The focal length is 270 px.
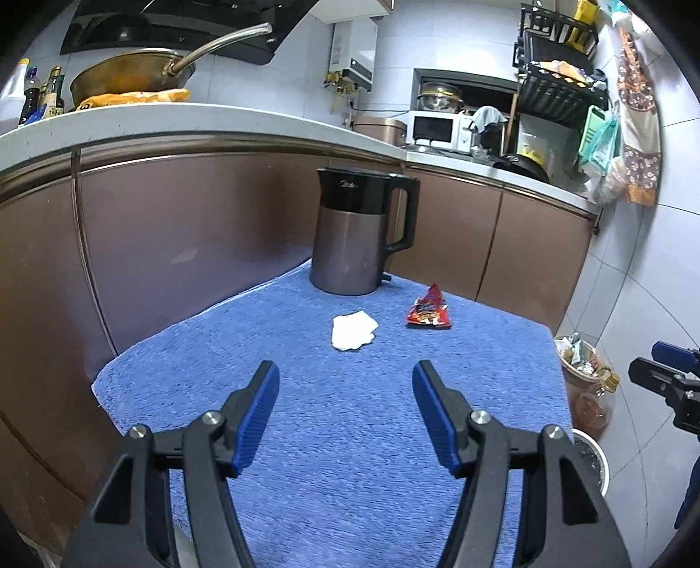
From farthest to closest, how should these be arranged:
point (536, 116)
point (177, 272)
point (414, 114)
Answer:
point (414, 114), point (536, 116), point (177, 272)

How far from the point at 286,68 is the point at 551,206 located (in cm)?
134.3

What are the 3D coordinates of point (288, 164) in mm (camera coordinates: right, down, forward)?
(-118, -264, 491)

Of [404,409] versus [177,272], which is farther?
[177,272]

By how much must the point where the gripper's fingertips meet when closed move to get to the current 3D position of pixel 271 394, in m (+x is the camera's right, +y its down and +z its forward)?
(-0.030, 0.006, -0.029)

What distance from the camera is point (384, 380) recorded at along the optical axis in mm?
324

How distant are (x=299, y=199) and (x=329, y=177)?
0.136 m

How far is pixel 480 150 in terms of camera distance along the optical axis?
3.994ft

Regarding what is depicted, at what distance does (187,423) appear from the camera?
0.222m

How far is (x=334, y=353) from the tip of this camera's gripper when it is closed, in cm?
23.7

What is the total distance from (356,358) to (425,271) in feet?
3.100

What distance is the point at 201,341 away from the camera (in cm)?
34.6

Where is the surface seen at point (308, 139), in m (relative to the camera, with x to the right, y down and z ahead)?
(-0.082, -0.334, 0.506)

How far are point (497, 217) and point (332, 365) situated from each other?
0.982m

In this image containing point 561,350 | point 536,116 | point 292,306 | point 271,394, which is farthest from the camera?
point 536,116

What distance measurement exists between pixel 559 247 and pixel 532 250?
0.132m

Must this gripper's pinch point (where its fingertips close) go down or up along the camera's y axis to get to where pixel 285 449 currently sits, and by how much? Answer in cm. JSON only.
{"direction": "down", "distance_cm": 11.5}

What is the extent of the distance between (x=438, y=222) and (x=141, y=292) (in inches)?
43.25

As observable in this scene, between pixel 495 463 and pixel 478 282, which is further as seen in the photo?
pixel 478 282

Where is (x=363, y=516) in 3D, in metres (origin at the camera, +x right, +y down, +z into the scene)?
(0.014, 0.186, 0.166)

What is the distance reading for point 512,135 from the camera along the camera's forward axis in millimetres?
1140

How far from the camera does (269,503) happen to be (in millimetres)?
168

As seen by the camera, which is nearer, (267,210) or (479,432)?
(479,432)

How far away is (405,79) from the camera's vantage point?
130.3 cm

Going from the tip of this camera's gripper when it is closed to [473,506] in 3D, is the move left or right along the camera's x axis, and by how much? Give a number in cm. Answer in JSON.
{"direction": "right", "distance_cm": 2.9}

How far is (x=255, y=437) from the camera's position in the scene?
7.8 cm

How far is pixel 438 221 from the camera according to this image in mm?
1095
